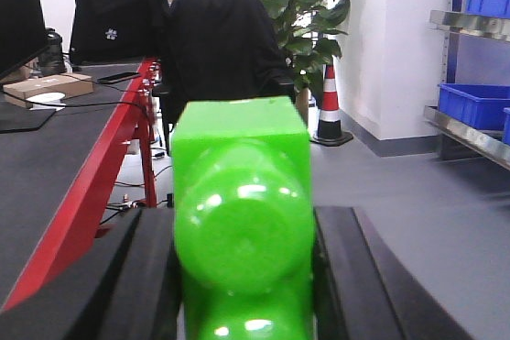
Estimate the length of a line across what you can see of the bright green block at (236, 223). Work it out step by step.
Actual size ≈ 2.7 cm
Edges: (175, 225), (313, 222)
Size in the image = √((313 - 175)² + (225 - 222)²) = 138 px
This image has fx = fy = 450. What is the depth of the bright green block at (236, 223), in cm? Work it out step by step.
Distance from the camera = focal length × actual size / size in the image = 450 × 2.7 / 138 = 8.8 cm
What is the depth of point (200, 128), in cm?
10.4
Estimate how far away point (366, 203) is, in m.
2.20
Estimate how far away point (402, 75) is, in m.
2.54
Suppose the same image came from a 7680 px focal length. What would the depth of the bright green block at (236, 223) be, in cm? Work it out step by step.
Distance from the camera = focal length × actual size / size in the image = 7680 × 2.7 / 138 = 150.3 cm
